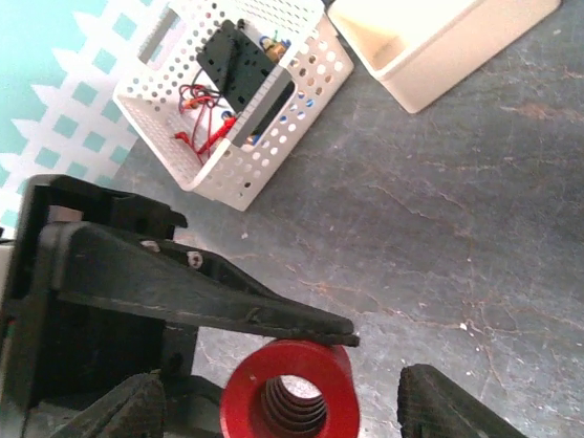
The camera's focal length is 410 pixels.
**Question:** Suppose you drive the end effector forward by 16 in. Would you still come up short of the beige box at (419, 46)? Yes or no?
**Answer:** no

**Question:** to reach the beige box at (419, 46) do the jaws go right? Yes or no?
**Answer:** yes

